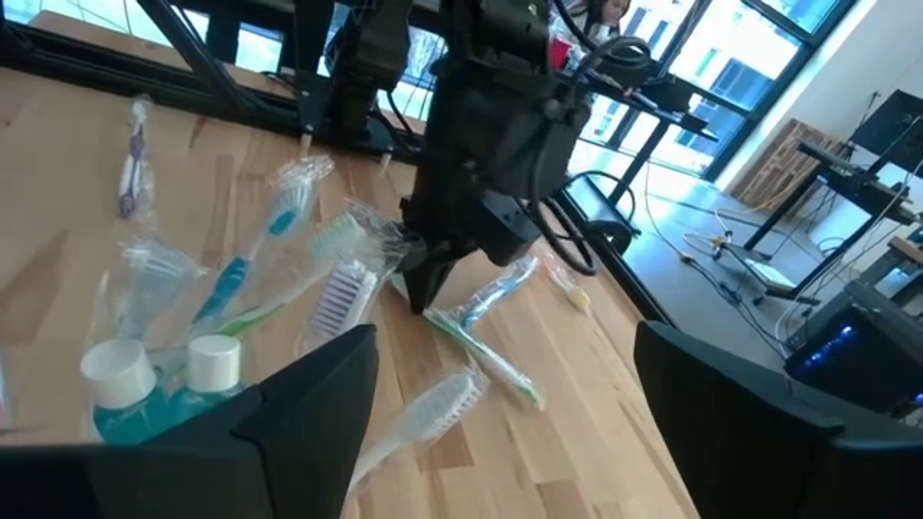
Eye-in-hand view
The brush at (491, 359): nearer than 700 millimetres to the end effector's fingertips? Yes.
